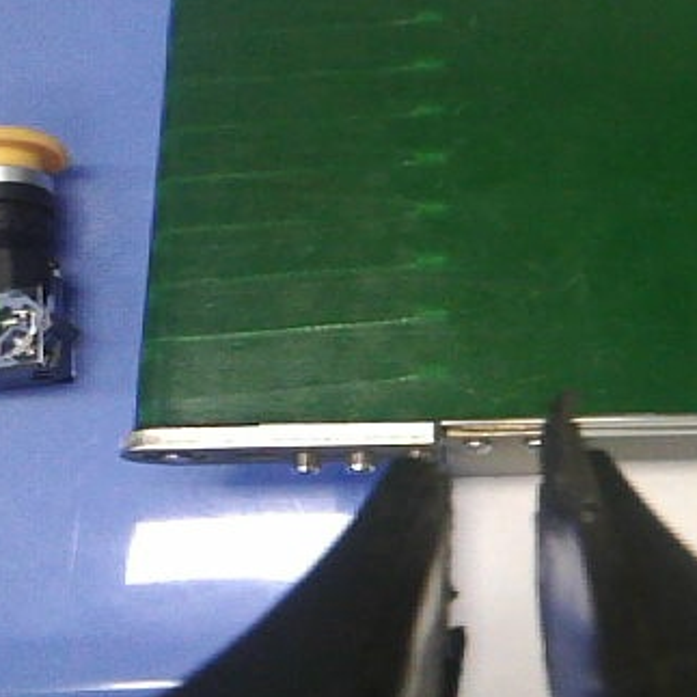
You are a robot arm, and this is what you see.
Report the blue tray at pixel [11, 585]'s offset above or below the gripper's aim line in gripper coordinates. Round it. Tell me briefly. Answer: Shift 12 cm down.
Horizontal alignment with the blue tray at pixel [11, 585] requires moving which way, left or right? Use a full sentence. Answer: The side of the gripper that the blue tray at pixel [11, 585] is on is the left.
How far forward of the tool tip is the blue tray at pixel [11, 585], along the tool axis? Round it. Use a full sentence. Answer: Only counting the approach direction, the blue tray at pixel [11, 585] is forward of the fingertip plane by 17 cm.
